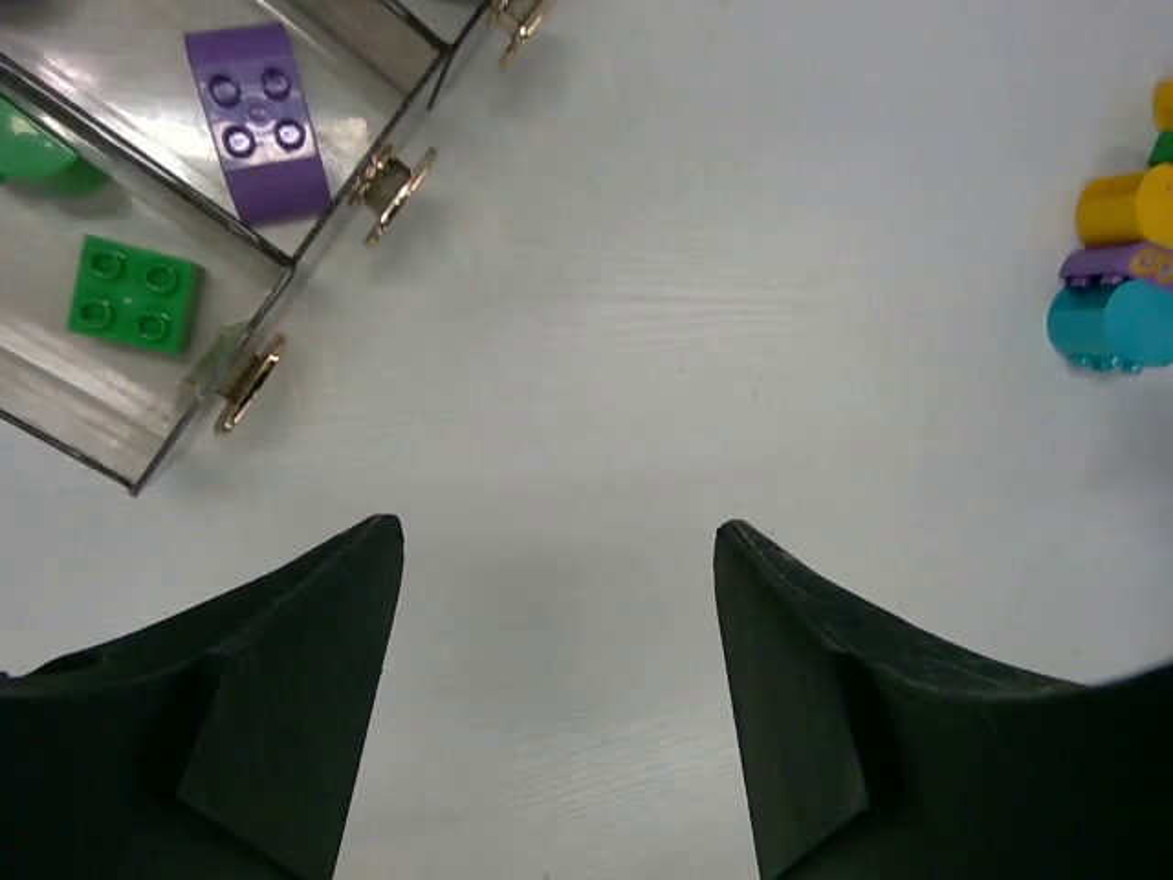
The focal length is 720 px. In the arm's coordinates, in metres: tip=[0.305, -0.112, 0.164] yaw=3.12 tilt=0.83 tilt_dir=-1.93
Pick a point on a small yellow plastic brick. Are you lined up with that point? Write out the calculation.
Small yellow plastic brick: at (1126, 209)
Spot straight below the gripper: (440, 455)
Error right in the picture ≈ 0.332 m
Error up in the picture ≈ 0.115 m
Picture right, in the arm's axes = (cos(yaw), sin(yaw)) = (cos(3.12), sin(3.12)) = (-1.000, 0.022)
Picture up, in the arm's axes = (-sin(yaw), cos(yaw)) = (-0.022, -1.000)
Move = error right × picture right + error up × picture up = 0.332 × (-1.000, 0.022) + 0.115 × (-0.022, -1.000) = (-0.335, -0.108) m
Target = tip + move = (0.305, -0.112) + (-0.335, -0.108) = (-0.030, -0.220) m
Length of the move = √((-0.335)² + (-0.108)²) = 0.352 m
Lined up (within 0.02 m)? 0.352 ≥ 0.02, so no
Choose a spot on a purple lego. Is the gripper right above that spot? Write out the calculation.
Purple lego: at (242, 65)
Spot straight below the gripper: (440, 455)
Error right in the picture ≈ -0.066 m
Error up in the picture ≈ 0.131 m
Picture right, in the arm's axes = (cos(yaw), sin(yaw)) = (cos(3.12), sin(3.12)) = (-1.000, 0.022)
Picture up, in the arm's axes = (-sin(yaw), cos(yaw)) = (-0.022, -1.000)
Move = error right × picture right + error up × picture up = -0.066 × (-1.000, 0.022) + 0.131 × (-0.022, -1.000) = (0.063, -0.132) m
Target = tip + move = (0.305, -0.112) + (0.063, -0.132) = (0.368, -0.244) m
Length of the move = √(0.063² + (-0.132)²) = 0.146 m
Lined up (within 0.02 m)? 0.146 ≥ 0.02, so no
